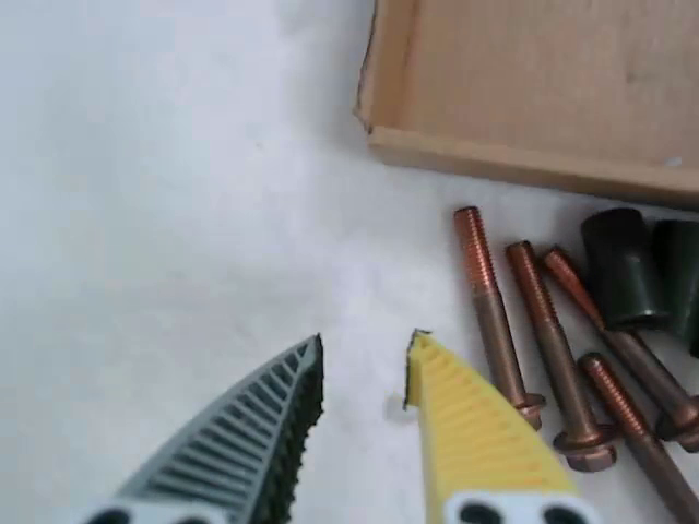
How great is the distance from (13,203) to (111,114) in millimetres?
54

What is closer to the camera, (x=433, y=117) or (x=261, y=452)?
(x=261, y=452)

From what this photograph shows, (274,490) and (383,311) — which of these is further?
(383,311)

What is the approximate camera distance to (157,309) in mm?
192

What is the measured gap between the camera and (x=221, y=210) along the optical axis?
191mm

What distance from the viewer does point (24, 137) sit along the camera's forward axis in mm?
197

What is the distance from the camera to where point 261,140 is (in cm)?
19.0

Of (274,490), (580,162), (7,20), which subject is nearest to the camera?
(274,490)

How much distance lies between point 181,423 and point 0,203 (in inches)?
4.48

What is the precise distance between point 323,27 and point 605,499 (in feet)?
0.672

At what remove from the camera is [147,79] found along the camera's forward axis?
19.4cm

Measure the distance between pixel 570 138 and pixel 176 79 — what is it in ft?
0.492

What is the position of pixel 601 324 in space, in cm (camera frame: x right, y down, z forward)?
(8.7, 2.2, 17.0)

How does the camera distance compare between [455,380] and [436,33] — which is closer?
[455,380]

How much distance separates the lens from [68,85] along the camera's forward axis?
0.196 metres

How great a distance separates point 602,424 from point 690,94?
0.120m

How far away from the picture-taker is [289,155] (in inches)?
7.45

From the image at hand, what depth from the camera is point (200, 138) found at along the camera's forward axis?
19.2 cm

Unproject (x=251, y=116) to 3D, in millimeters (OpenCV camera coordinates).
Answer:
(-38, -56, 190)

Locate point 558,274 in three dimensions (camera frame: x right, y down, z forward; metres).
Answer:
(0.074, 0.005, 0.175)

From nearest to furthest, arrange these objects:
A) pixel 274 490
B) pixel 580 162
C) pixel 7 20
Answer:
pixel 274 490, pixel 580 162, pixel 7 20

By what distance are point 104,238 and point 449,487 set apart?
165 millimetres

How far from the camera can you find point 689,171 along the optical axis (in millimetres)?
140
